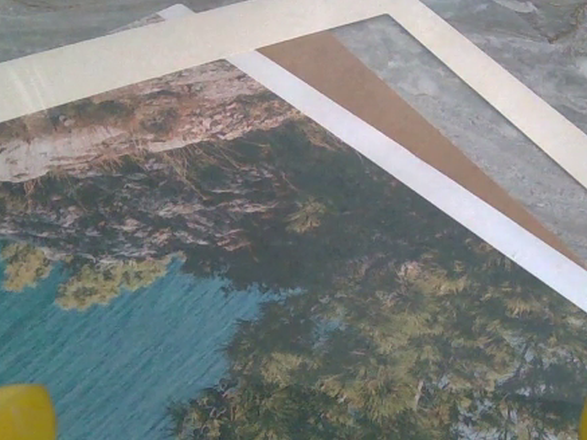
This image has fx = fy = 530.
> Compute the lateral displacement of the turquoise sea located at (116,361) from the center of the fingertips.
Left by 6.4 centimeters
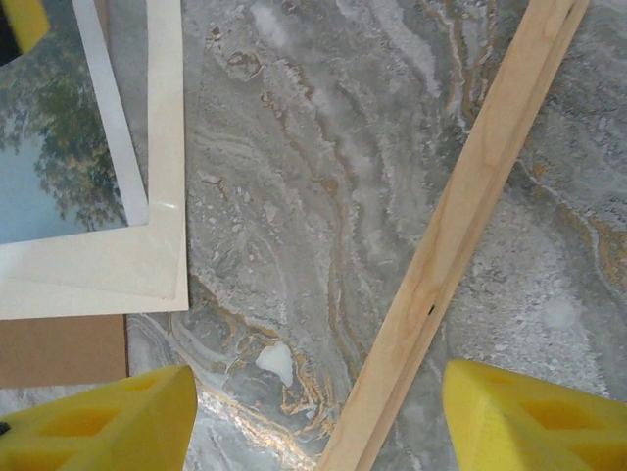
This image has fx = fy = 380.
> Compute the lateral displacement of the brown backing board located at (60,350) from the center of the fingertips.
Left by 15.8 centimeters
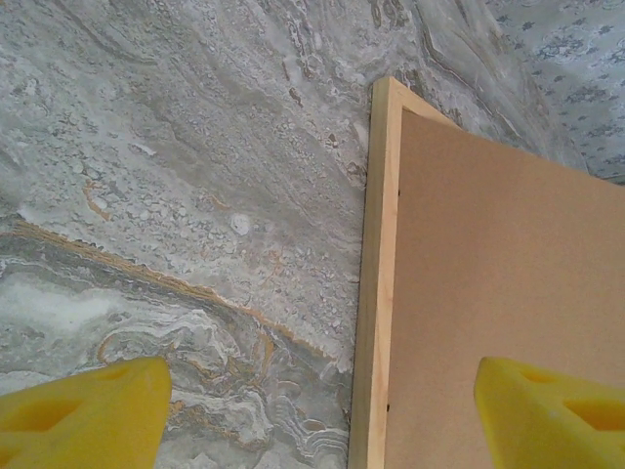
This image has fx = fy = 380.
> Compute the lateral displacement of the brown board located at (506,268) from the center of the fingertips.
Right by 13.5 centimeters
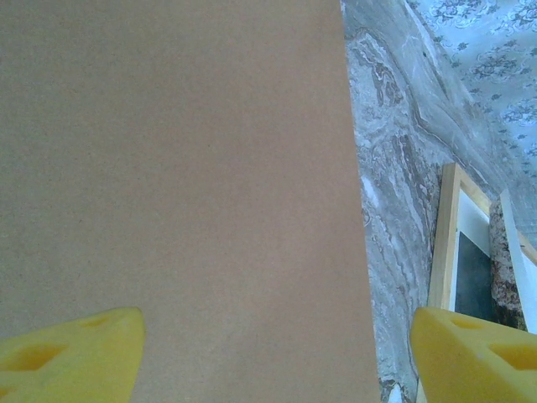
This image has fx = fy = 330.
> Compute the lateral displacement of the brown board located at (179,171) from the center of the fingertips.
Left by 5.5 centimeters
